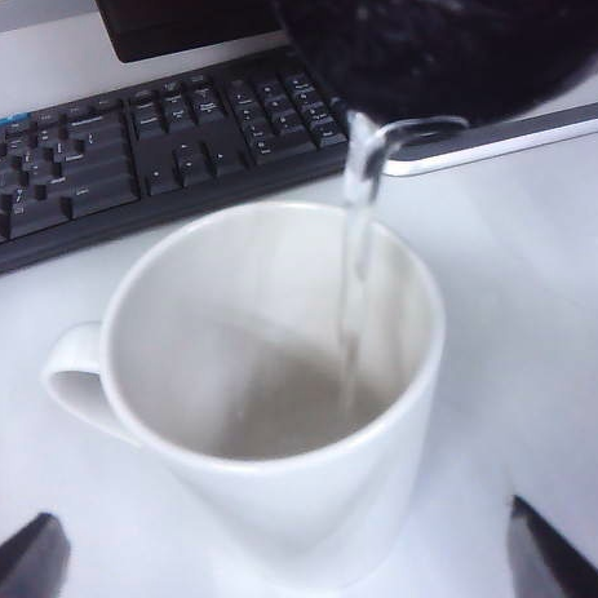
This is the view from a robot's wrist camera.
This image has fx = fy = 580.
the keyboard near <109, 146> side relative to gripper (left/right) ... left
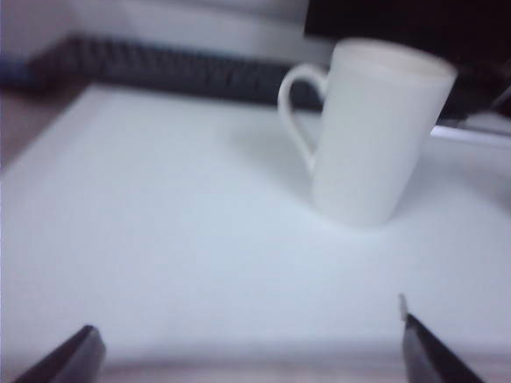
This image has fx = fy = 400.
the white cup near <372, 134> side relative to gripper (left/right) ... right
